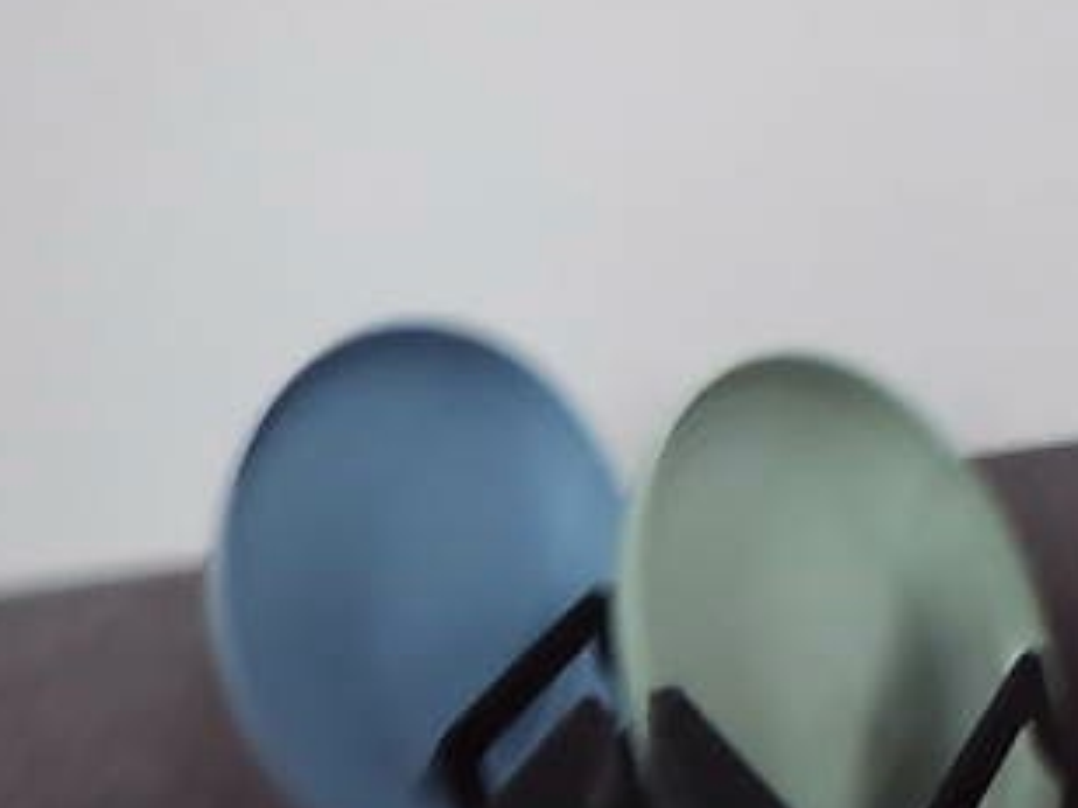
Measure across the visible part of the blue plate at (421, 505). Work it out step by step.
Actual size ≈ 18.1 cm
Edge pixels: (271, 774), (517, 359)
Size in pixels = √((517 − 271)² + (774 − 359)²) = 482 px
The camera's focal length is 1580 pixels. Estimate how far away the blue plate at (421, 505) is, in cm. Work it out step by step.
Distance from the camera = focal length × actual size ÷ size in pixels = 1580 × 18.1 ÷ 482 = 59.3 cm
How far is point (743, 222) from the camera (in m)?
0.768
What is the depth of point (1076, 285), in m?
0.758
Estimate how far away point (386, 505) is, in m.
0.585
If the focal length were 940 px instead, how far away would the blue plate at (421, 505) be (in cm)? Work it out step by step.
Distance from the camera = focal length × actual size ÷ size in pixels = 940 × 18.1 ÷ 482 = 35.3 cm
